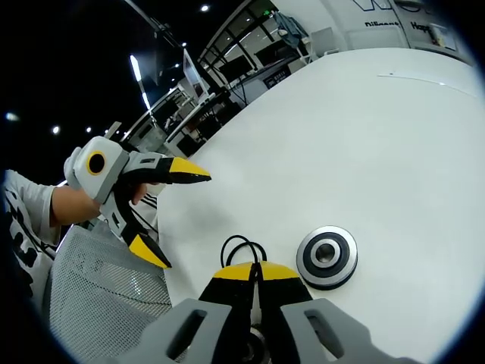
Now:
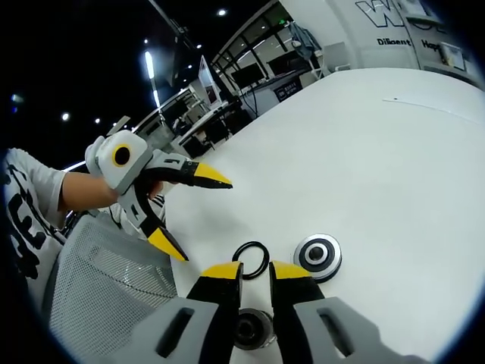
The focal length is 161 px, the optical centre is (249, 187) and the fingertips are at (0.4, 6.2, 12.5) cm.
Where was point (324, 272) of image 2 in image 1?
[336, 277]
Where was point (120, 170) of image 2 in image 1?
[96, 178]
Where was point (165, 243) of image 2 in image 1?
[145, 250]
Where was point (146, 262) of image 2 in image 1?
[140, 271]
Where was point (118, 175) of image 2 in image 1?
[96, 183]
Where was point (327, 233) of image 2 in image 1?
[337, 225]
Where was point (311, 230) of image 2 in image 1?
[314, 222]
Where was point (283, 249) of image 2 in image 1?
[282, 248]
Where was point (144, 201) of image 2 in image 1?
[124, 207]
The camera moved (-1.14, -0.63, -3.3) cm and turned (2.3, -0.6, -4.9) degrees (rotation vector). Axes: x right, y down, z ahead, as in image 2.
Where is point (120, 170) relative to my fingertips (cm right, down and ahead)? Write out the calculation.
Match in image 1: (96, 178)
Lens distortion: too large to triangulate
Depth by eye ≈ 15.1 cm
Right of the camera ≈ -16.0 cm
Down from the camera ≈ -2.1 cm
From the fingertips = (right, down, depth) - fingertips = (-16.0, -2.1, 15.1) - (0.4, 6.2, 12.5) = (-16.4, -8.3, 2.6) cm
Would closing now pinch that exact spot? no
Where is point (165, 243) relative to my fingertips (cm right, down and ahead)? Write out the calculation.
Match in image 1: (145, 250)
Lens distortion: too large to triangulate
Depth by eye ≈ 14.6 cm
Right of the camera ≈ -8.8 cm
Down from the camera ≈ 5.8 cm
From the fingertips = (right, down, depth) - fingertips = (-8.8, 5.8, 14.6) - (0.4, 6.2, 12.5) = (-9.2, -0.4, 2.1) cm
Would closing now pinch that exact spot? no
